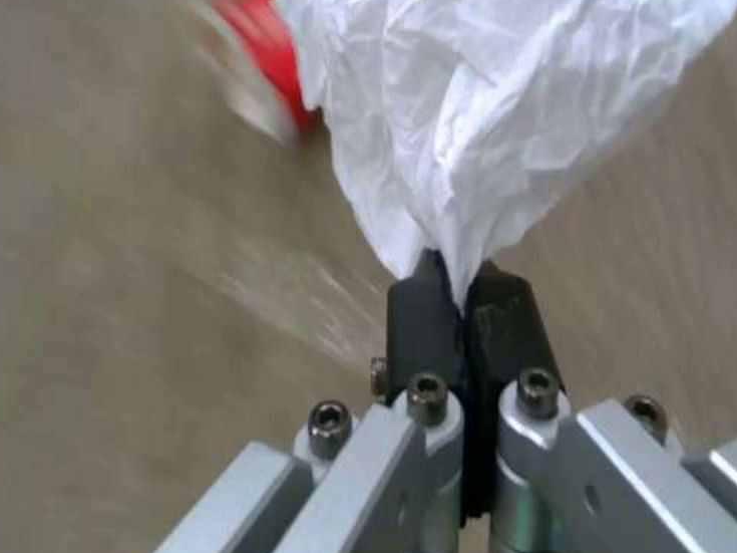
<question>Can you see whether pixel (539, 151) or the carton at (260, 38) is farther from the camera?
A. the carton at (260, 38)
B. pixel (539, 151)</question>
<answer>A.</answer>
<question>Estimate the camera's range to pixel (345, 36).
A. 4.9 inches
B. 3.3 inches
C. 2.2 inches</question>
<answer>A.</answer>
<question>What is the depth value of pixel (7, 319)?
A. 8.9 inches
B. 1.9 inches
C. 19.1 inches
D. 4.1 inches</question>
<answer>C.</answer>
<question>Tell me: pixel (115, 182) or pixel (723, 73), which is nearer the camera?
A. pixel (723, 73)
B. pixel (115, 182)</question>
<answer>A.</answer>
